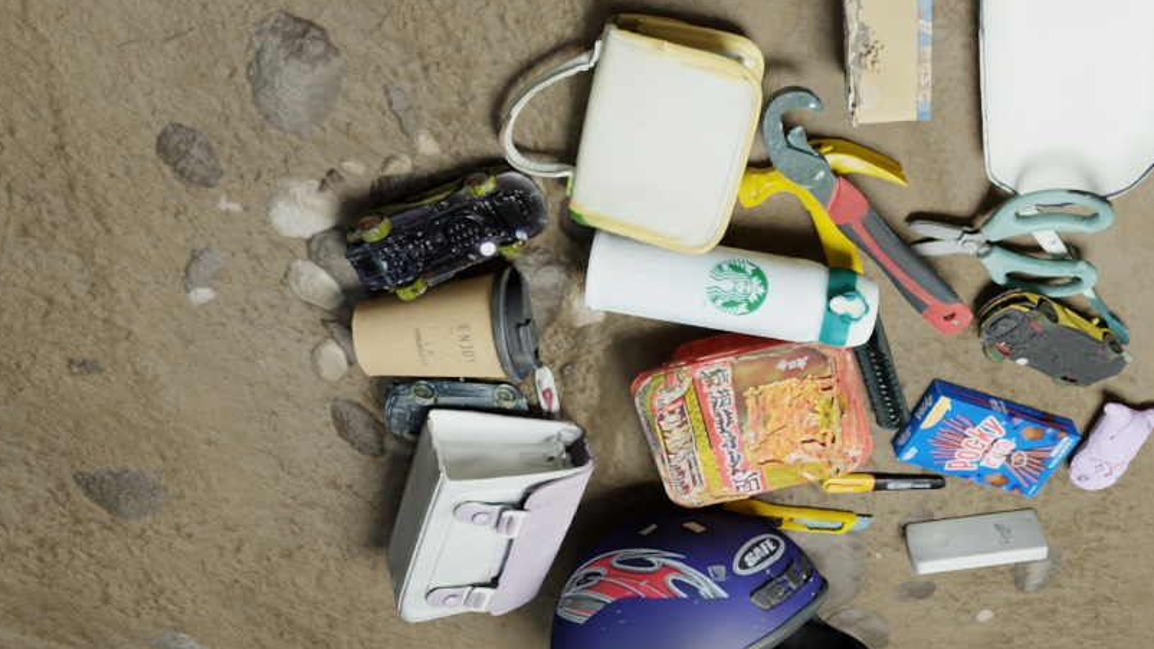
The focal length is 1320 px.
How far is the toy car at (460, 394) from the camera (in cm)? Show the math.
Edge pixels: (384, 413), (529, 400)
Physical span parallel to the image plane: about 12.5 cm
Span in pixels = sqrt((529 - 384)^2 + (413 - 400)^2) = 146 px
Distance from the camera = focal length * physical span / span in pixels = 1320 * 12.5 / 146 = 113.0 cm
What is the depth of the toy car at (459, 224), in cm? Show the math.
Edge pixels: (355, 270), (541, 189)
Physical span parallel to the image plane: about 15.5 cm
Span in pixels = sqrt((541 - 355)^2 + (270 - 189)^2) = 203 px
Distance from the camera = focal length * physical span / span in pixels = 1320 * 15.5 / 203 = 100.8 cm
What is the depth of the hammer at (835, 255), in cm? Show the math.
Edge pixels: (747, 168), (905, 420)
Physical span parallel to the image plane: about 24.8 cm
Span in pixels = sqrt((905 - 747)^2 + (420 - 168)^2) = 297 px
Distance from the camera = focal length * physical span / span in pixels = 1320 * 24.8 / 297 = 110.2 cm
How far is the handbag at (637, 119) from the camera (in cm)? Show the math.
Edge pixels: (509, 107), (744, 174)
Physical span parallel to the image plane: about 17.8 cm
Span in pixels = sqrt((744 - 509)^2 + (174 - 107)^2) = 244 px
Distance from the camera = focal length * physical span / span in pixels = 1320 * 17.8 / 244 = 96.3 cm
